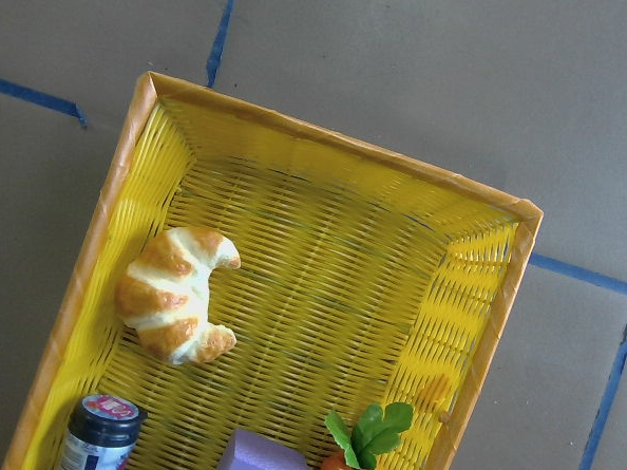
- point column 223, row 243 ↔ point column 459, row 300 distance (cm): 18.0
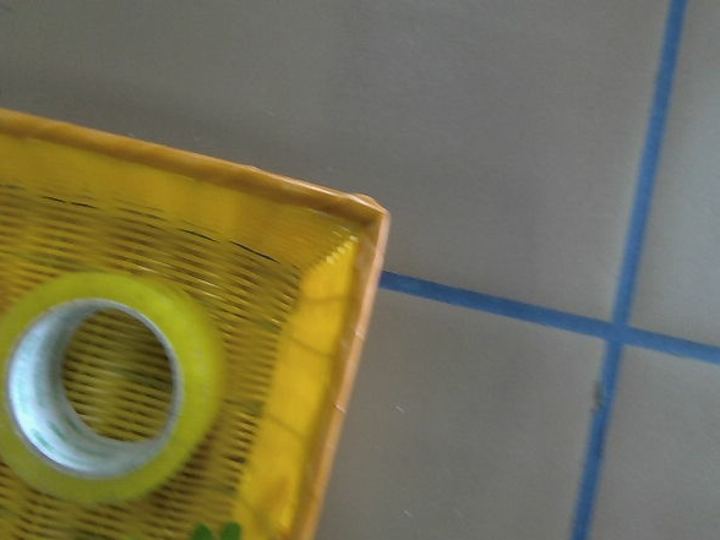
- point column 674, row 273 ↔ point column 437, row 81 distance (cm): 17.6
